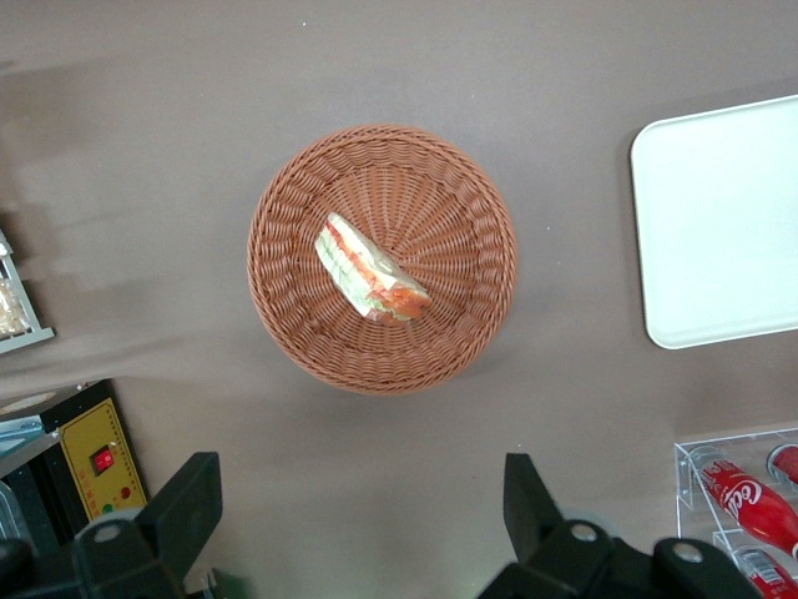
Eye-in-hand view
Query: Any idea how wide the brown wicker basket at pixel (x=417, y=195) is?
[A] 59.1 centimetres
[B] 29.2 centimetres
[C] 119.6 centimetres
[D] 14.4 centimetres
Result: B
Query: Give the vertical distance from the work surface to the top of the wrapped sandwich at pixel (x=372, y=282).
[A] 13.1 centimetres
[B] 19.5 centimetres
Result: A
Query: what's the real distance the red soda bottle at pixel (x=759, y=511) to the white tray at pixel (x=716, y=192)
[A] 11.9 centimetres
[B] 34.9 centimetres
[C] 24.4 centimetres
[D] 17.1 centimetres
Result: B
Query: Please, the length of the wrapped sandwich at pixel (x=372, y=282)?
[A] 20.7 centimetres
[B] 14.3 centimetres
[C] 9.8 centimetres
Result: B
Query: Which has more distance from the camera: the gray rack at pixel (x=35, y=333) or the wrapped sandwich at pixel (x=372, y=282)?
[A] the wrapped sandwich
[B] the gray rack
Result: B
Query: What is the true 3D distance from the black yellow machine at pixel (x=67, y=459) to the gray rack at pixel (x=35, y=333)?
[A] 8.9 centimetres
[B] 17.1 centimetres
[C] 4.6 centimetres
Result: B
